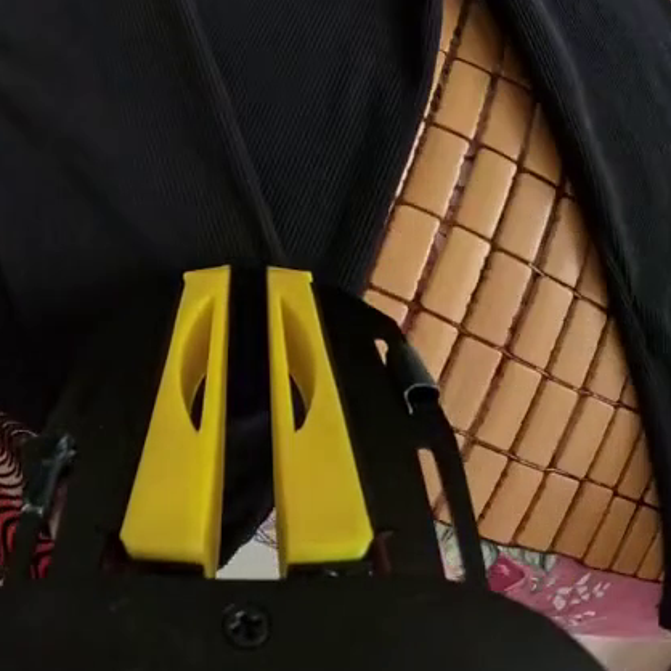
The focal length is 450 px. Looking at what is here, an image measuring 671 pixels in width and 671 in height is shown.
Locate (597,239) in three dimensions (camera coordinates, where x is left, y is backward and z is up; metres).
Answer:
(-0.126, -0.196, 0.040)

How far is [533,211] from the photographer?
193mm

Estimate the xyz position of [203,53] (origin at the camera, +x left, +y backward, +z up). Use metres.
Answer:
(0.054, -0.166, 0.122)

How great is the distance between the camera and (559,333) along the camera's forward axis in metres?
0.200

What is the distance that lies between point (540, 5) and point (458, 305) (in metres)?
0.153

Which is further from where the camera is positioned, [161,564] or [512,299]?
[512,299]

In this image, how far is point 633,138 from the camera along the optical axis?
19.3cm

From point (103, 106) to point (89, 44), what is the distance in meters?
0.037

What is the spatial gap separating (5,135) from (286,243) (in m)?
0.147

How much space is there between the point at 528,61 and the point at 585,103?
0.034 metres

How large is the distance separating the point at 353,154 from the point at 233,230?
60 mm

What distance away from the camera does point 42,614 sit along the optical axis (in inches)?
1.68

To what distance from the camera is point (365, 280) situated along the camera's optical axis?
0.184 metres

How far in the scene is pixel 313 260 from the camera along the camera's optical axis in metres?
0.180

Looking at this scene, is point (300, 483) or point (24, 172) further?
point (24, 172)

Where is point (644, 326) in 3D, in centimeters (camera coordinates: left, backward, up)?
(-15.3, -19.9, -0.1)

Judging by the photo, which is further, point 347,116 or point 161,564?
point 347,116

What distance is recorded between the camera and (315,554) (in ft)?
0.207

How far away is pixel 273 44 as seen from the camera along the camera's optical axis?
6.77 inches

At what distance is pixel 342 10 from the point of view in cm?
17.5

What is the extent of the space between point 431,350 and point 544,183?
0.093 meters
